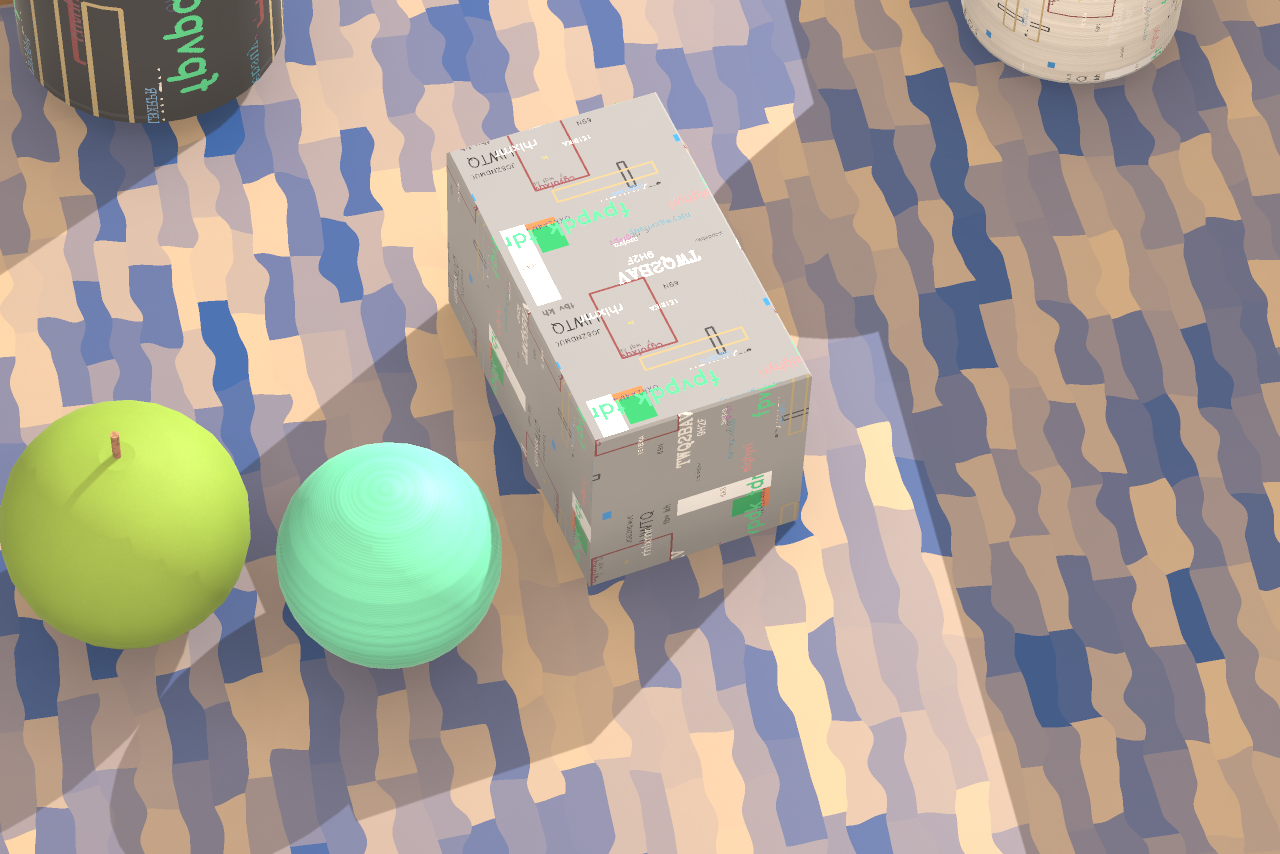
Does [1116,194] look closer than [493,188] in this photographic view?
No

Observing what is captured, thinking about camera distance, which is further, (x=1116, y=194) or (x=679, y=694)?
(x=1116, y=194)

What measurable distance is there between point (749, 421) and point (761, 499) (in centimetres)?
4.3

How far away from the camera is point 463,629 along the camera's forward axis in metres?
1.227

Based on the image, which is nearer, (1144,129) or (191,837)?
(191,837)

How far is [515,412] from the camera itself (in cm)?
129.9

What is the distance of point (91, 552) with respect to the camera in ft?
3.963

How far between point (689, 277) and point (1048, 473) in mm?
137

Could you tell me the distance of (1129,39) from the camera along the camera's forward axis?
1.388 metres

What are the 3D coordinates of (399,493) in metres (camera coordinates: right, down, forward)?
(-0.069, 0.019, 1.213)

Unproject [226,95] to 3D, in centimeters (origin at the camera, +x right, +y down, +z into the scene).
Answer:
(-13.5, -10.8, 137.5)

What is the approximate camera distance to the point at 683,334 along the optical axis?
1.242m

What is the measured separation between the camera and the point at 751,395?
1230 millimetres

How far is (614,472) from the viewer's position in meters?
1.233

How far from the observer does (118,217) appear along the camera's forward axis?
1359mm

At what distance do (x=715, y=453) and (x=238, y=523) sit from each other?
0.467ft

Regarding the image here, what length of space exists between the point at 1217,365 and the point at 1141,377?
25 millimetres
